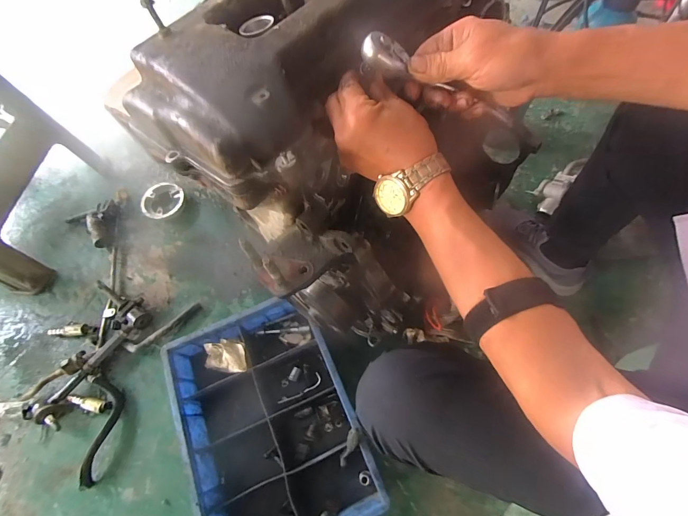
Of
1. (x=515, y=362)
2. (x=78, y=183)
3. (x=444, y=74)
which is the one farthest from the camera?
(x=78, y=183)

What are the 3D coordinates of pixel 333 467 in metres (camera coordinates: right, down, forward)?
(-0.020, 0.423, 0.687)

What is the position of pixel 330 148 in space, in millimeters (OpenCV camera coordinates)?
(-12, -102, 315)

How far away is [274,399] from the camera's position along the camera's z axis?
0.71m

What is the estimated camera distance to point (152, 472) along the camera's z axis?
69.1 cm

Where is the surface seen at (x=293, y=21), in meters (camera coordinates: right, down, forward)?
(-0.045, -0.211, 0.303)

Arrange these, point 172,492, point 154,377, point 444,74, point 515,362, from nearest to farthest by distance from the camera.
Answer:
1. point 515,362
2. point 444,74
3. point 172,492
4. point 154,377

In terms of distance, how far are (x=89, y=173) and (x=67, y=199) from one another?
9.6 centimetres

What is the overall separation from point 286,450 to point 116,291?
0.58 metres

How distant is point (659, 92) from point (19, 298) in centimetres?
124.4

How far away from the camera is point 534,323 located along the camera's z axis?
24.5cm

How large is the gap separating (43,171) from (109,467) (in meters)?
0.88

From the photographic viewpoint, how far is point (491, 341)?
25.7 cm

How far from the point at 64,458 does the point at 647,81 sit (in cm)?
108.9

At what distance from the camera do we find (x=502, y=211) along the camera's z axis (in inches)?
34.52

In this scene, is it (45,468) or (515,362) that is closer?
(515,362)

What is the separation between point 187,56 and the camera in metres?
0.29

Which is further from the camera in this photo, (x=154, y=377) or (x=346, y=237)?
(x=154, y=377)

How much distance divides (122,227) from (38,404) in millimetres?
446

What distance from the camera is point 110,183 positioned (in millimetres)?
989

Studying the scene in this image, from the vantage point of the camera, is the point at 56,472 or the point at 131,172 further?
the point at 131,172

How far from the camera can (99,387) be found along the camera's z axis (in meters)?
0.74

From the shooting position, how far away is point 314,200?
0.36 metres
